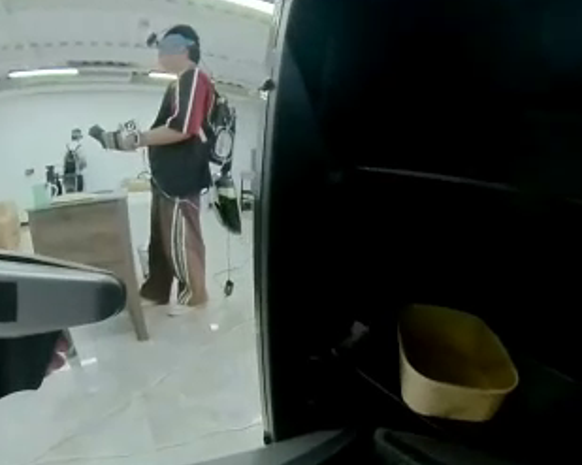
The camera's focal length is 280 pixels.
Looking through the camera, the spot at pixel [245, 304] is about 199 centimeters away.
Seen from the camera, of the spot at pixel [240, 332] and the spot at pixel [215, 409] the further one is the spot at pixel [240, 332].
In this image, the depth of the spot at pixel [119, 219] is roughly 134 centimeters.
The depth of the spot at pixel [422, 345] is 33 centimeters.
